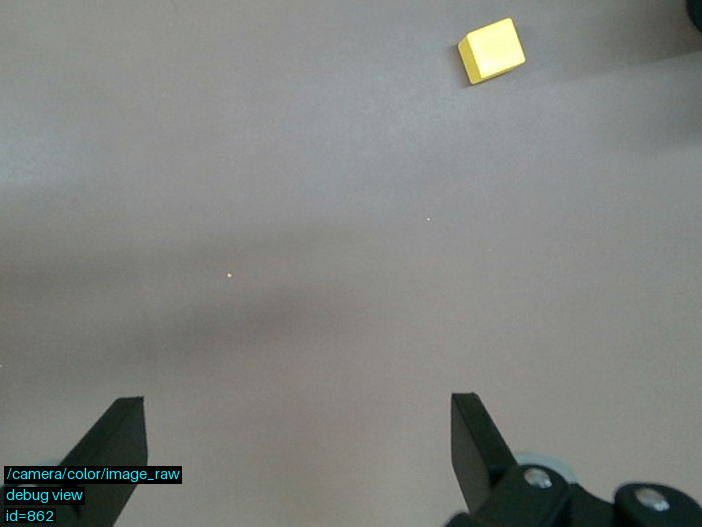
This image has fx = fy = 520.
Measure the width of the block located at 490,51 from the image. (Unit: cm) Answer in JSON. {"answer_cm": 6.3}
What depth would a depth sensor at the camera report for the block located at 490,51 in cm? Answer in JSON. {"answer_cm": 54.4}
